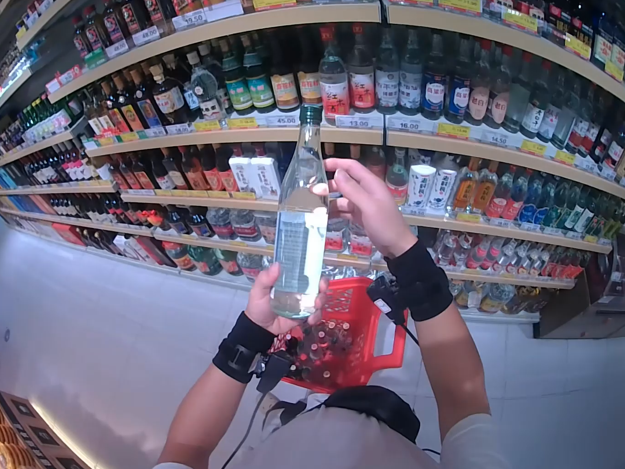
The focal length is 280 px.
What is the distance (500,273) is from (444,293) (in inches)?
41.88

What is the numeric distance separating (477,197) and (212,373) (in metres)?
0.913

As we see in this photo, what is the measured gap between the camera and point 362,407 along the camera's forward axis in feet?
1.678

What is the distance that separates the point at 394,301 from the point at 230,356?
246mm

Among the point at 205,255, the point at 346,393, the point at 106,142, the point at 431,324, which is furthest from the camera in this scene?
the point at 205,255

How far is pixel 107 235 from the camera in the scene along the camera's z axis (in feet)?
6.151

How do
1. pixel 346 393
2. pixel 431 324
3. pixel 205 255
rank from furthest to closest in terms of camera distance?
1. pixel 205 255
2. pixel 346 393
3. pixel 431 324

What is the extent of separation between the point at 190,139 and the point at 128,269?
6.274 ft

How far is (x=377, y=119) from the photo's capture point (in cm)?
69.0

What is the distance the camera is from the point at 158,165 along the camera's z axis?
1080 mm

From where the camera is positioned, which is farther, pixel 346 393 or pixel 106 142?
pixel 106 142

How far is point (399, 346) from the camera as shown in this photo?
2.293ft

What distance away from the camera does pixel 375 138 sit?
0.717 m

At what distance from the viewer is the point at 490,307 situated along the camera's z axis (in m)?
1.324

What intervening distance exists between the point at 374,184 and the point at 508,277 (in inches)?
46.22

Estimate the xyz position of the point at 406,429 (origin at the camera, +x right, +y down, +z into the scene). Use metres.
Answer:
(0.211, 0.396, 0.463)

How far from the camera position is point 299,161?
343mm

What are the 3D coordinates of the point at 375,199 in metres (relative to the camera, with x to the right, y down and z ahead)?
(0.076, -0.042, 0.331)

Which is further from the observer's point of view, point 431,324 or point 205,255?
point 205,255

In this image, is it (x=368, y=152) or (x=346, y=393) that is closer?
(x=346, y=393)

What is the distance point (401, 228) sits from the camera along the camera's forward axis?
12.78 inches

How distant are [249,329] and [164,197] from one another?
3.414 ft

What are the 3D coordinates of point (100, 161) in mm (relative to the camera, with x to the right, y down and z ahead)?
(-1029, -375, 1081)
